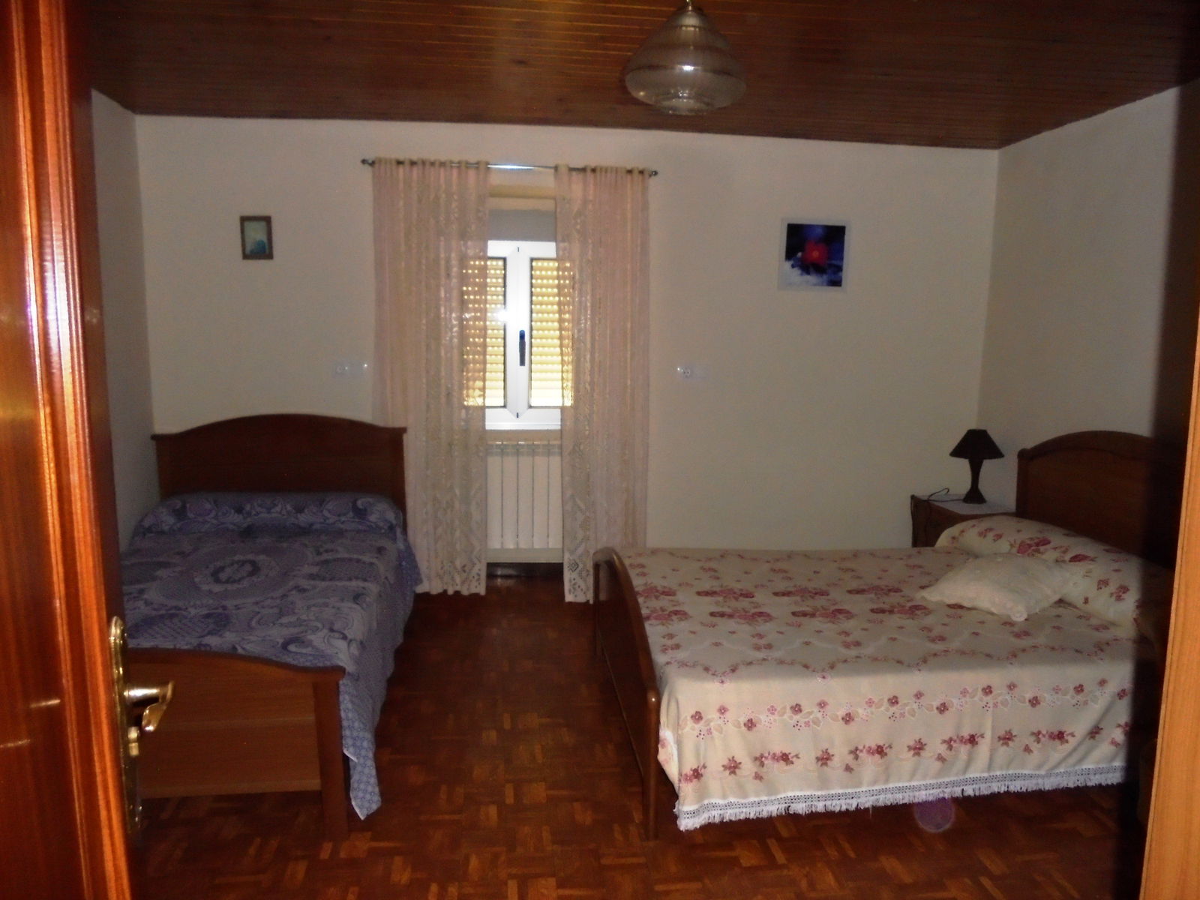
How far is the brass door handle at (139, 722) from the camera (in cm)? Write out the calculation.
Endpoints: (114, 616), (134, 836)
True size ~ 22.9 cm
Size in pixels = sqrt((134 - 114)**2 + (836 - 616)**2) = 221 px
Focal length ~ 900 px
Distance from the camera = focal length * true size / size in pixels = 900 * 22.9 / 221 = 93.3 cm
